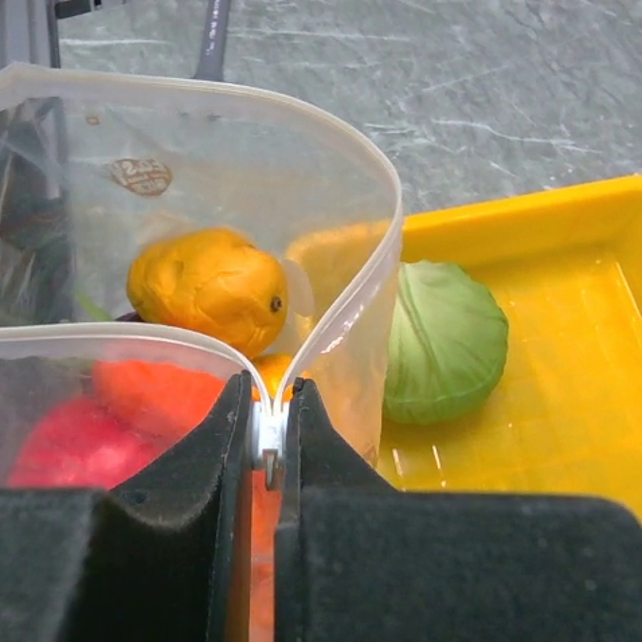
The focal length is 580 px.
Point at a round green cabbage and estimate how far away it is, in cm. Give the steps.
Pixel: (447, 352)
Edge pixels: (441, 421), (455, 264)
Size in pixels = √((455 − 441)² + (421 − 264)²) = 158 px
Actual size ≈ 9.0 cm
Depth = focal length × actual size / size in pixels = 580 × 9.0 / 158 = 33.0 cm
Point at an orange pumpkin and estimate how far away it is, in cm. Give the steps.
Pixel: (206, 282)
Edge pixels: (137, 257), (287, 310)
Size in pixels = √((287 − 137)² + (310 − 257)²) = 159 px
Actual size ≈ 7.1 cm
Depth = focal length × actual size / size in pixels = 580 × 7.1 / 159 = 25.9 cm
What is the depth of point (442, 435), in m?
0.375
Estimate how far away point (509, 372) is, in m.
0.388
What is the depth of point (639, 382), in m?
0.378
